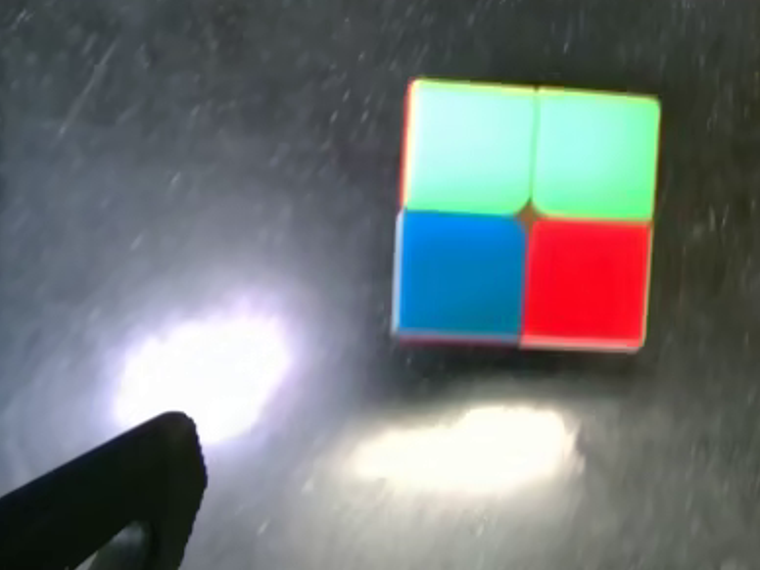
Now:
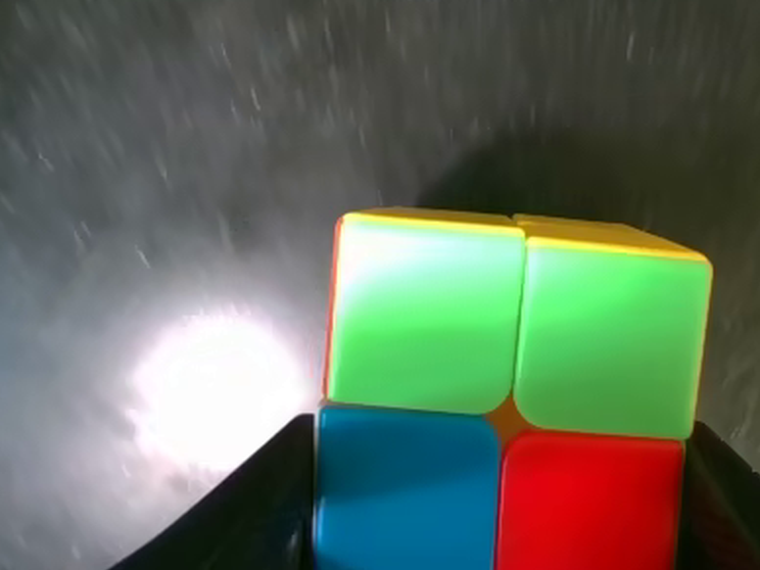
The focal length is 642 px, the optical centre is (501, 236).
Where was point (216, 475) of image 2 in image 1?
[211, 249]
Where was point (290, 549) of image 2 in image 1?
on the gripper
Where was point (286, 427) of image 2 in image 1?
on the gripper
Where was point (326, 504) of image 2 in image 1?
on the gripper
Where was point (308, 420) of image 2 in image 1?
on the gripper
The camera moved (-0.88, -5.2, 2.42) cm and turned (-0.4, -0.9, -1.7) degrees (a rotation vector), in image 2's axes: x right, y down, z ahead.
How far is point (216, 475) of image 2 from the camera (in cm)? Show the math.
Same point in image 1: (211, 249)
Lens distortion: small
With the camera's turn undone = (211, 249) rotated by (0.4, 0.9, 1.7) degrees = (223, 236)
Disparity in y = 236 - 475 = -239 px
Pixels from centre = 236 - 236 = 0 px
Depth = (focal length · move down - pixels from centre · move ahead) / disparity = (642 · (-5.2) - 0 · 2.42) / (-239) = (-3338.4 - 0) / (-239) = -3338.4 / (-239) = 14.0 cm
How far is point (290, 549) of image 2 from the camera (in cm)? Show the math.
Same point in image 1: it moves with the camera, so can't triangulate
Depth ≈ 8.1 cm
